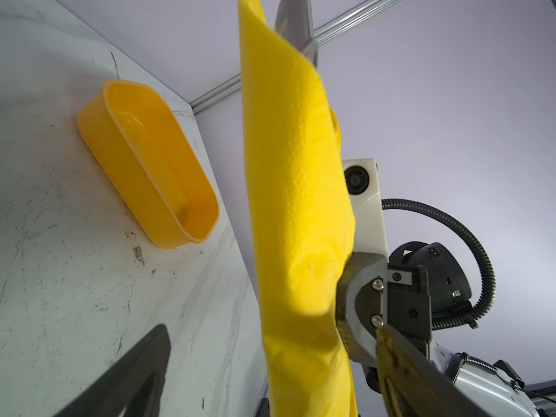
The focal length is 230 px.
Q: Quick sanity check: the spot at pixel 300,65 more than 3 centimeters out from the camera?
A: yes
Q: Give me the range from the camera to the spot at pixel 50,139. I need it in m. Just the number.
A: 0.267
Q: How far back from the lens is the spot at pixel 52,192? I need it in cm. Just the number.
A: 25.1
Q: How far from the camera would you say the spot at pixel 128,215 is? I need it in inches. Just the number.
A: 13.2
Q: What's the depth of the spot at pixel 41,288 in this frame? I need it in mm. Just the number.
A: 213
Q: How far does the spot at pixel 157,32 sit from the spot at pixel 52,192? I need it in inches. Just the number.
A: 16.1
